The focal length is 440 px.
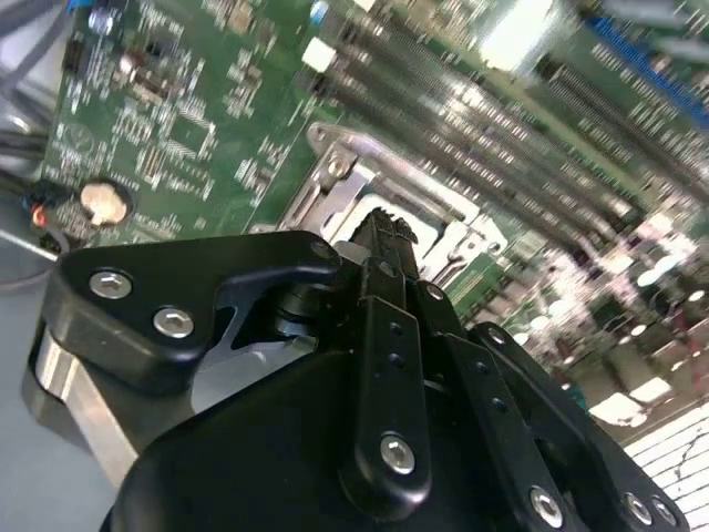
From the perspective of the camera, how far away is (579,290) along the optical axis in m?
0.214

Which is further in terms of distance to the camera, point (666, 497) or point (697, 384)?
point (697, 384)

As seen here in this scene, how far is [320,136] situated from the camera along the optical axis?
7.00 inches

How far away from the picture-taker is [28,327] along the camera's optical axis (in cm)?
18.2

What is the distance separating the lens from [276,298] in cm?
10.6

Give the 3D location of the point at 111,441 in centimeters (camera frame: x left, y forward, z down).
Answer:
(3.6, 6.4, 2.6)

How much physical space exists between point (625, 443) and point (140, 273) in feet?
0.814

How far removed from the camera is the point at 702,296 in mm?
204

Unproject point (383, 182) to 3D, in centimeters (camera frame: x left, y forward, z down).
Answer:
(-1.3, 18.3, -3.4)

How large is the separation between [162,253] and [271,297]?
0.030 m

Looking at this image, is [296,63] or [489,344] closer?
[489,344]

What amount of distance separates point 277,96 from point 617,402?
0.215m

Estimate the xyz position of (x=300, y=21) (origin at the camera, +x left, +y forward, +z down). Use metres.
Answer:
(0.018, 0.155, -0.086)

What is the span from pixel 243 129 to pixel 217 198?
0.036 meters

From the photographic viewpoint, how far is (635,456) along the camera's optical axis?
217 mm

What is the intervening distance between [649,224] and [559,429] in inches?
5.25

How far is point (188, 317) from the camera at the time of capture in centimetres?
7.2

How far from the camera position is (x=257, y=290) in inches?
3.72

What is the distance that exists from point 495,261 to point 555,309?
0.041 m

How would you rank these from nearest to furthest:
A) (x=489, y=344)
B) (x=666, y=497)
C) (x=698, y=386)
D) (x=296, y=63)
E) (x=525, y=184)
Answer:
(x=666, y=497)
(x=489, y=344)
(x=296, y=63)
(x=525, y=184)
(x=698, y=386)

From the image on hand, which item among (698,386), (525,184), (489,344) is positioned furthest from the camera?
(698,386)

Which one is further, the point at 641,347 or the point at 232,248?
the point at 641,347

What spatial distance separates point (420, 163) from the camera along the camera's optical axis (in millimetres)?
180
